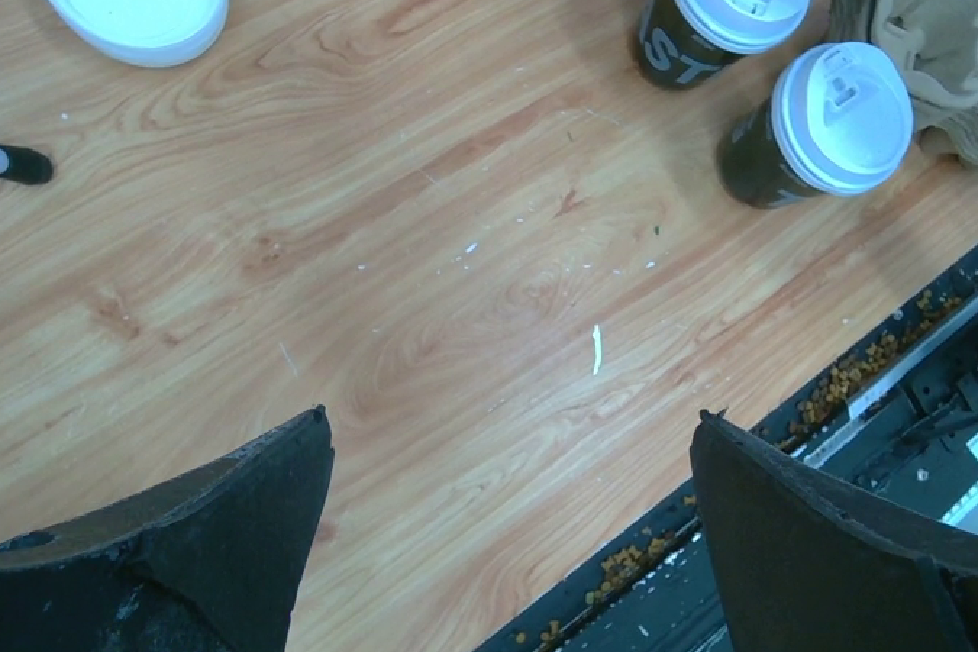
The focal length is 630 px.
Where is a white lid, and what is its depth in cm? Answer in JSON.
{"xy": [841, 110], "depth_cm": 35.9}
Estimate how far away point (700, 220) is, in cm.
44.8
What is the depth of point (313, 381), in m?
0.376
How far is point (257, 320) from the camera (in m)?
0.371
